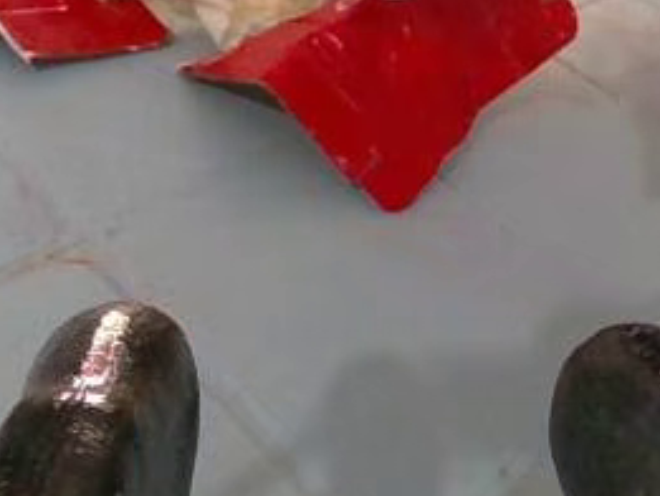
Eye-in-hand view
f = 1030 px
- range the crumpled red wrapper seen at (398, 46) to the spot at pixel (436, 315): 78 mm
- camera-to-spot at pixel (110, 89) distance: 280 mm
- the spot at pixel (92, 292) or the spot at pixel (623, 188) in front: the spot at pixel (92, 292)
